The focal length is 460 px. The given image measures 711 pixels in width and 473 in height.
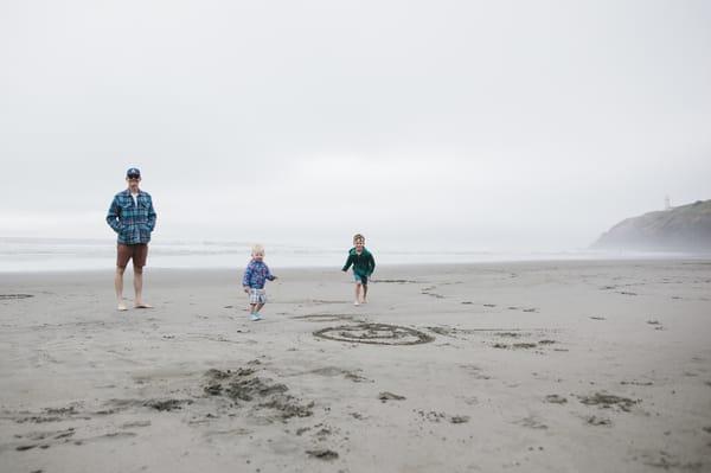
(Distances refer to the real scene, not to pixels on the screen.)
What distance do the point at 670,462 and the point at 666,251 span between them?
189 ft

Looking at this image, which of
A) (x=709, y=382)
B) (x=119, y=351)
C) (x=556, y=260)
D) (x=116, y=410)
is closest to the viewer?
(x=116, y=410)

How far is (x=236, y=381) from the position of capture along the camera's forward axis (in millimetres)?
3938

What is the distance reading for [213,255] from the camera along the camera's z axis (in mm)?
29609

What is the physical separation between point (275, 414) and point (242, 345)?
2.30 metres

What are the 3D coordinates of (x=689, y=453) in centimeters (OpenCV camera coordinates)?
(185, 120, 256)

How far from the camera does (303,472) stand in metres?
2.43

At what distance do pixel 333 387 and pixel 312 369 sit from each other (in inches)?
22.3

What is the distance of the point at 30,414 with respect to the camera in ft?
10.3

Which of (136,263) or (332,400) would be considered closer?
(332,400)

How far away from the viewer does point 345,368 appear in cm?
434

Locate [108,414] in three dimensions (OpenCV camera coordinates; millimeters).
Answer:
(-1684, 1211, 3156)

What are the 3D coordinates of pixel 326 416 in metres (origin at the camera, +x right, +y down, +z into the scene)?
(-0.20, 1.22, 3.15)

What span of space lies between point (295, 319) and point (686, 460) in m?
5.68

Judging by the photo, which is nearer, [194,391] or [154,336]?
[194,391]

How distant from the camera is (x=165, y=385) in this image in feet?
12.4

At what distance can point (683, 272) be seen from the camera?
57.3ft

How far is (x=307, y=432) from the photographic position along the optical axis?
2.89 meters

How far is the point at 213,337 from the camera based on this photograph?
5.85 metres

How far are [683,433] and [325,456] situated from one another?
217 centimetres

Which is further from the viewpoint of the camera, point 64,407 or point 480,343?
point 480,343

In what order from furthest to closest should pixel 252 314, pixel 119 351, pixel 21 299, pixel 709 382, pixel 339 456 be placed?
pixel 21 299 → pixel 252 314 → pixel 119 351 → pixel 709 382 → pixel 339 456

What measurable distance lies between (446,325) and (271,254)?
93.4ft
